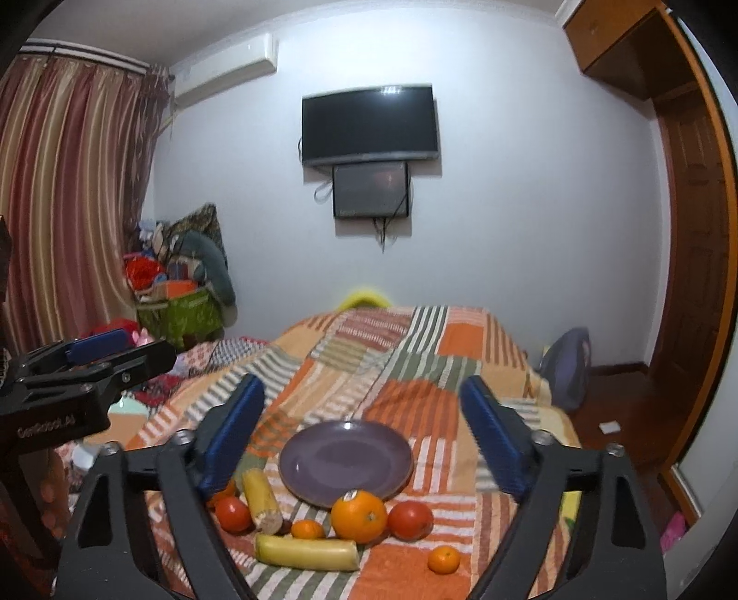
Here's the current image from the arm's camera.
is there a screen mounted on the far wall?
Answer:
yes, there's a dark flat screen up on the wall.
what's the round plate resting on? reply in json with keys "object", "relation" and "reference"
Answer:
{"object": "round plate", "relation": "on", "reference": "patchwork cloth"}
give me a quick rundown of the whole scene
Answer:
it's a bedroom-like room with a colorful patchwork cloth spread out in front, holding a round plate, some fruit and a couple of pale yellow-green stalk pieces. behind that are white walls with screens and an air conditioner, striped curtains on the left and a brown wooden door on the right. gripper jaws with blue pads reach in from the bottom, and part of another gripper shows at the left.
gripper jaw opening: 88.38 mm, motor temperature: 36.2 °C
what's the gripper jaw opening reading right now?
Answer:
the gripper jaw opening reads 88.38 mm.
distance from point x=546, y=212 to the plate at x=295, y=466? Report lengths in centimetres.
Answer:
approx. 159.3 centimetres
